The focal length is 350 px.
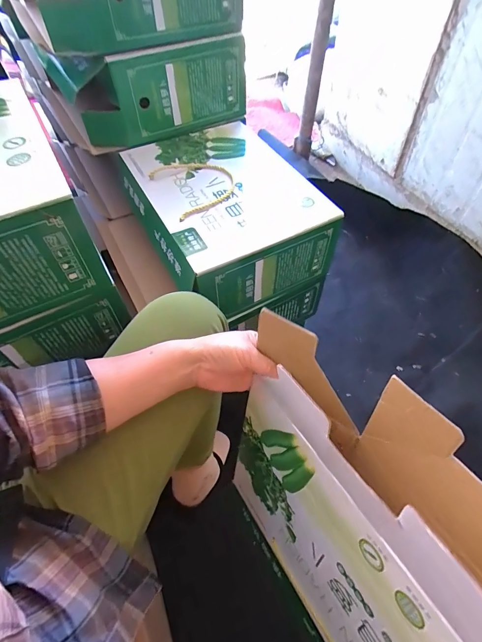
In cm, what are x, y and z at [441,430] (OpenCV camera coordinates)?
(15.8, 8.6, 27.1)

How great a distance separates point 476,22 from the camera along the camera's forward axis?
2.542 feet

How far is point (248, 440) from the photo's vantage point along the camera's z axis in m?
0.48

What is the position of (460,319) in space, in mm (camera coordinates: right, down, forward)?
(560, -4, 883)

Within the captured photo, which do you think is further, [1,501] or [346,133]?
[346,133]

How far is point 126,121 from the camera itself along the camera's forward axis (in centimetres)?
84.5

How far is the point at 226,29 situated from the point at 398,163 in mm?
691

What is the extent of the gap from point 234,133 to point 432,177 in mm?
631

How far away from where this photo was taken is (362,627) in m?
0.35

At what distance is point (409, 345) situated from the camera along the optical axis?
89.0 centimetres

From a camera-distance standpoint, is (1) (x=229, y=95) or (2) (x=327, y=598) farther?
(1) (x=229, y=95)

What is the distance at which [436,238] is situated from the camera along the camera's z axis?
3.235 ft

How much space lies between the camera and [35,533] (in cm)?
33.8

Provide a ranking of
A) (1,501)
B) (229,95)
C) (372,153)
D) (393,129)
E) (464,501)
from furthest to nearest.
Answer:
1. (372,153)
2. (393,129)
3. (229,95)
4. (1,501)
5. (464,501)

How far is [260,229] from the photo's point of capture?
22.19 inches

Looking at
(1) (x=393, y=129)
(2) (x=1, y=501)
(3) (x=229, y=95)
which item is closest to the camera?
(2) (x=1, y=501)

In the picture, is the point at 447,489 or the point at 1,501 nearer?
the point at 447,489

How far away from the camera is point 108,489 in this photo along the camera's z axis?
0.37 meters

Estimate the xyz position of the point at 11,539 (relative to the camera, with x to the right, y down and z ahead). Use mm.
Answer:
(-211, 201, 317)

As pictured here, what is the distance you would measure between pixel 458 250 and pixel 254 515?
0.87 meters

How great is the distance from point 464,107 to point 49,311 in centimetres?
102.4

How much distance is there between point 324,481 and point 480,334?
0.73 meters

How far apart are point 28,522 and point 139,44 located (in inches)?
28.89
